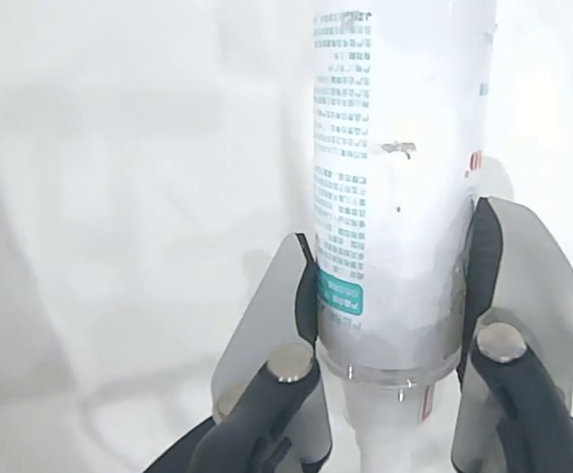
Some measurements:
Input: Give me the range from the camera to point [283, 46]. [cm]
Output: Point [283, 46] sits about 13.5 cm away.
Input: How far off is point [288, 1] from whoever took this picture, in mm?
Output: It's about 130 mm away.
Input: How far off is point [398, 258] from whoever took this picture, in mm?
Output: About 97 mm.
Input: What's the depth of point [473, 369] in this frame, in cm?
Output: It's 8.1 cm away.
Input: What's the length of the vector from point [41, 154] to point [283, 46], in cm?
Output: approx 8.7 cm
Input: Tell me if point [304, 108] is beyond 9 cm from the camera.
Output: yes
